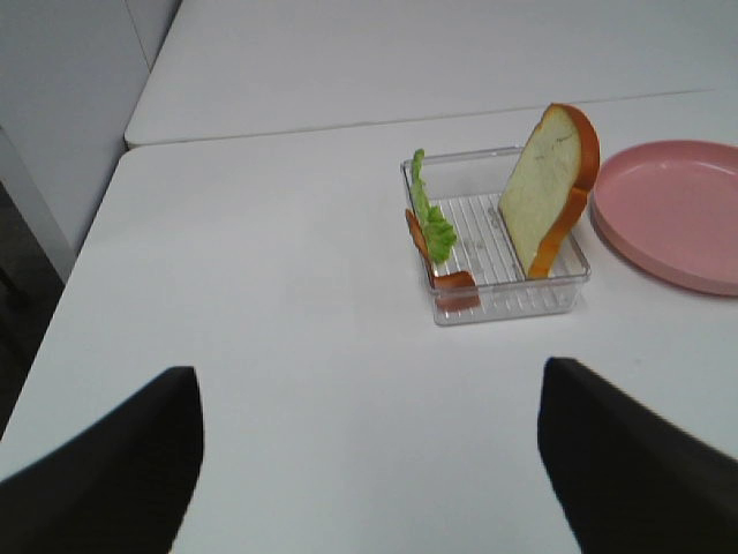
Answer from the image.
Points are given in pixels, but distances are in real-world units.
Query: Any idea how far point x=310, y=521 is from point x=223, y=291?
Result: 23.4 centimetres
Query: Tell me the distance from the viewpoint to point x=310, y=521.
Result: 38.6 centimetres
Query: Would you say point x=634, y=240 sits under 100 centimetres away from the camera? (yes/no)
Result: Yes
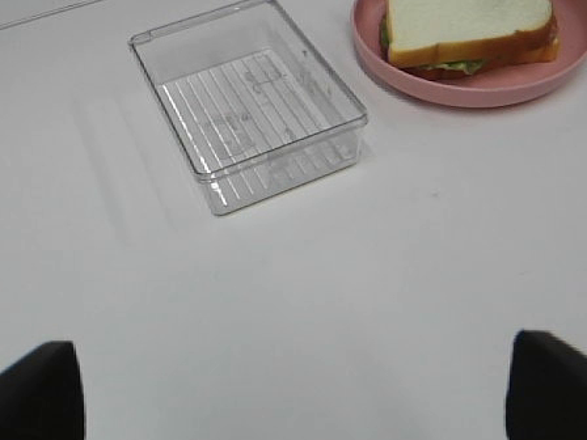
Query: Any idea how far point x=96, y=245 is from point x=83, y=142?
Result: 11.6 centimetres
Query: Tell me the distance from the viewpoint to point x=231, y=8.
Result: 56.5 centimetres
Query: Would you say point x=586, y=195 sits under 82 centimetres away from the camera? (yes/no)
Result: Yes
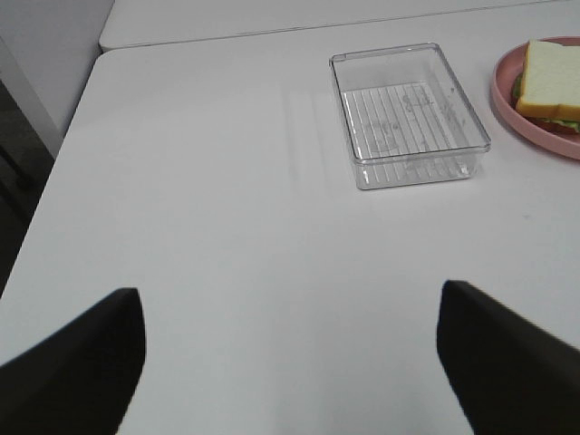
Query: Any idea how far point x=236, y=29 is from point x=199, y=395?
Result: 55.4 centimetres
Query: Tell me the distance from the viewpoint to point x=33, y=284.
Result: 42.7 centimetres
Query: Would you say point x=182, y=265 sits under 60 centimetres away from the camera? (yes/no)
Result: Yes
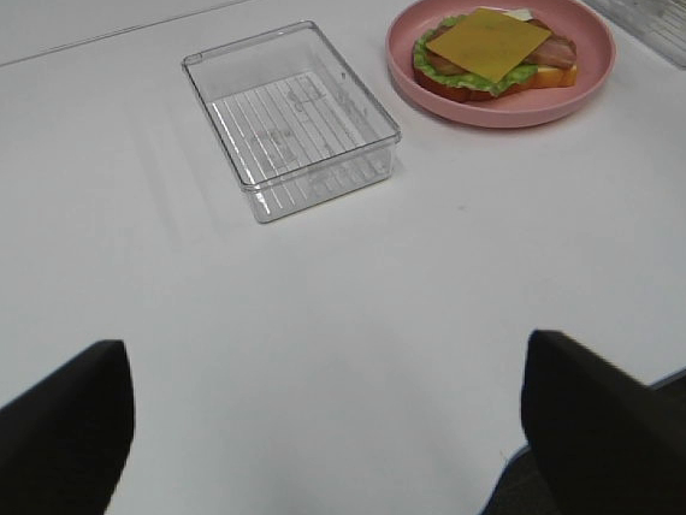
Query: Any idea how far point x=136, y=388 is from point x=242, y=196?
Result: 17.8 centimetres
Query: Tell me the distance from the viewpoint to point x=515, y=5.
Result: 61.6 centimetres
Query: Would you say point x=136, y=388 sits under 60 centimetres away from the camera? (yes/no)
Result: Yes
